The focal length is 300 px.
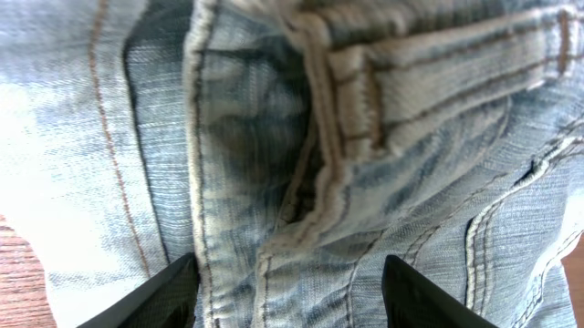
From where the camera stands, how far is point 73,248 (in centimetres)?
8.9

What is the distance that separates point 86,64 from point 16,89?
17mm

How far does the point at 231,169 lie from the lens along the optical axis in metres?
0.09

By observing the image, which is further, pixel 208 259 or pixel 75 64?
pixel 208 259

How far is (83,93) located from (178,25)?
0.101ft

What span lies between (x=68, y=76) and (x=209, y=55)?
0.04 meters

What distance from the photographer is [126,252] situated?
92mm

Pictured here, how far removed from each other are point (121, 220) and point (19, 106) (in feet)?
0.13

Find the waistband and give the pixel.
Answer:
[411,83]

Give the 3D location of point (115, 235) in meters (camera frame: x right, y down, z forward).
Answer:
(-0.054, 0.022, 0.090)

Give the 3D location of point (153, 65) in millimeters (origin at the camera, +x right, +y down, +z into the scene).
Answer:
(-37, -27, 79)

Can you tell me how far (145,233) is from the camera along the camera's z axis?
9.2cm

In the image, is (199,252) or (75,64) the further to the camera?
(199,252)

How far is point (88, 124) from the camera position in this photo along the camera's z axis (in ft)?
0.26

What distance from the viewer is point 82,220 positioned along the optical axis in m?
0.09

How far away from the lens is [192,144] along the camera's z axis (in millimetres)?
86

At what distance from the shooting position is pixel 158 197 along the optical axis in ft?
0.29
